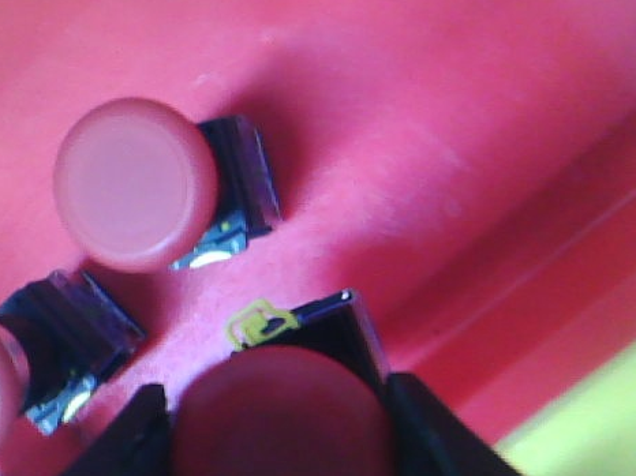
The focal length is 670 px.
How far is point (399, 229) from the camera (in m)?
0.212
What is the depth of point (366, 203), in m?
0.214
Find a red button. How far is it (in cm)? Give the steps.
Pixel: (283, 441)
Edges: (174, 462), (393, 462)
Apparent span = 393 - 174 = 219 px
Actual span ≈ 3.4 cm
Distance from the camera = focal length × actual span / apparent span = 670 × 3.4 / 219 = 10.4 cm
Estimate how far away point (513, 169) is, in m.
0.203
